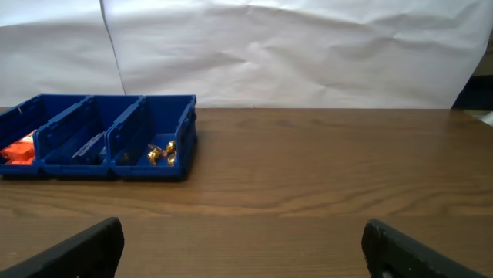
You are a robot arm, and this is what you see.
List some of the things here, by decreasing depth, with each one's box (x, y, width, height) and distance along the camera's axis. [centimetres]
blue plastic bin: [107, 95, 89, 83]; 48.9 cm
blue plastic bin: [0, 95, 86, 80]; 41.4 cm
blue plastic bin: [34, 96, 111, 80]; 37.6 cm

